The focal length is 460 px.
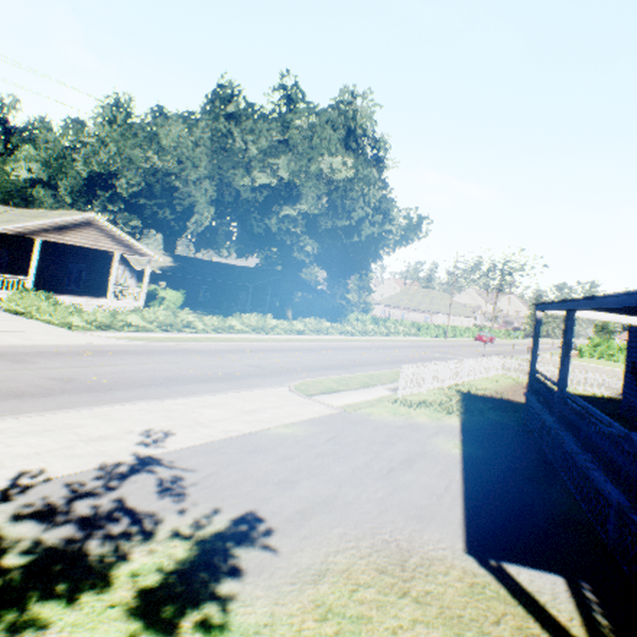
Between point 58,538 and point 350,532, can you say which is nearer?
point 58,538

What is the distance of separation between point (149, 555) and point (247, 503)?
195 centimetres

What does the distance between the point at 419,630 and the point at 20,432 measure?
27.7 ft

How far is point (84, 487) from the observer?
8.19 m

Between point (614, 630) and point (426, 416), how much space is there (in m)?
10.1

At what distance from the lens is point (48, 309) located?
1034 inches

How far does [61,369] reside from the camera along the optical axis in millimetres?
16304

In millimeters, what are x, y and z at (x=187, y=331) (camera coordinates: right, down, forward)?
(-7969, 637, 30146)

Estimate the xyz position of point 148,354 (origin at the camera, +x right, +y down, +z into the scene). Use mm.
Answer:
(-7086, 1401, 20908)

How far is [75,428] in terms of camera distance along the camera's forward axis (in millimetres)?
10664

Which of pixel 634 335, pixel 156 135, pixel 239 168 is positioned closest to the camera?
pixel 634 335

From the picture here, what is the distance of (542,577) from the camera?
6767mm

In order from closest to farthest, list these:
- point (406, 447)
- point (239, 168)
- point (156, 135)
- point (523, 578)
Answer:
point (523, 578) < point (406, 447) < point (239, 168) < point (156, 135)

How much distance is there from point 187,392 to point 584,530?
36.8ft

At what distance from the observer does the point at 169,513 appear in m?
7.62

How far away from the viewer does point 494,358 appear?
2892cm

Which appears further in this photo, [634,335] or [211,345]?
[211,345]

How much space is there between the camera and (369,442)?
12193mm

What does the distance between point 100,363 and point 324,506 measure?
12492 millimetres

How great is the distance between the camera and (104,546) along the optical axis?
661 centimetres

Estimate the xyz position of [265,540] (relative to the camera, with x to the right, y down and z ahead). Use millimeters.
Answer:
(-704, 3119, 7083)

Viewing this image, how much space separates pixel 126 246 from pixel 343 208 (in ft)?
53.4
